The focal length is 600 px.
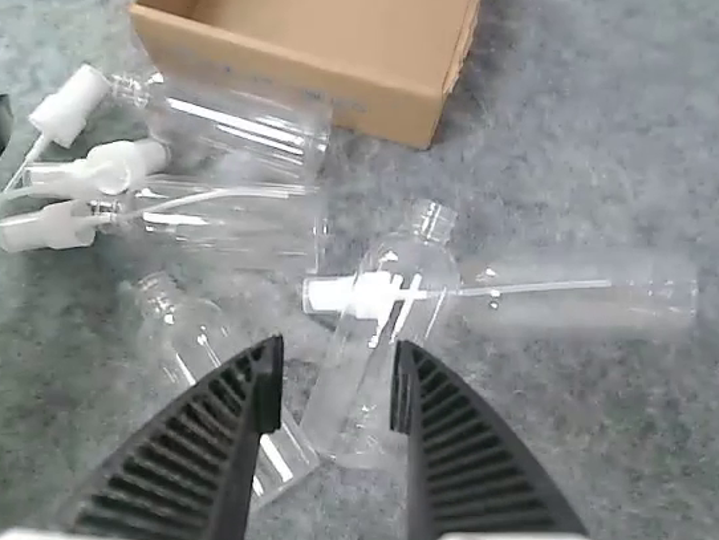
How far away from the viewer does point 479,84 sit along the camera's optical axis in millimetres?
322

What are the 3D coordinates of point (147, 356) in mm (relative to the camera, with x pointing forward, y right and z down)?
(290, -103, 42)

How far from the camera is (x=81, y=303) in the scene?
29.8cm

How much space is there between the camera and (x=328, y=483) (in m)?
0.274

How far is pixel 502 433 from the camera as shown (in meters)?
0.105

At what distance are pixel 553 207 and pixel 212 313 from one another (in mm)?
176

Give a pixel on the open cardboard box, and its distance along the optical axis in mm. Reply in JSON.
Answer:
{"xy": [350, 25], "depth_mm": 332}

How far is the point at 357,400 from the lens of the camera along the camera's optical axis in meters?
0.281

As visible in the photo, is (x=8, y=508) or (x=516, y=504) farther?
(x=8, y=508)

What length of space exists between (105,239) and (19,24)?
0.153 m

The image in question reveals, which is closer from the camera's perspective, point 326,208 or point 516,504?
point 516,504

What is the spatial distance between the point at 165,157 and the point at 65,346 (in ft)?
0.355

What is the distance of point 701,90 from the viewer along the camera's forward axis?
0.320 m

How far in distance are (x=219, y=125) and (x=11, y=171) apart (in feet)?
0.385

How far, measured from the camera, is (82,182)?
291 millimetres

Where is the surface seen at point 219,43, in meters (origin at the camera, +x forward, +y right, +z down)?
(0.286, -0.068, -0.109)

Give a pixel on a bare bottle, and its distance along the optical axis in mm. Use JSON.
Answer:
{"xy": [196, 342], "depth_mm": 291}

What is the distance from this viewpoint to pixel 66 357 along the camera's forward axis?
0.291 meters

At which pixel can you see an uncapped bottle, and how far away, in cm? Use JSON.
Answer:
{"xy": [369, 342], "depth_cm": 28.7}
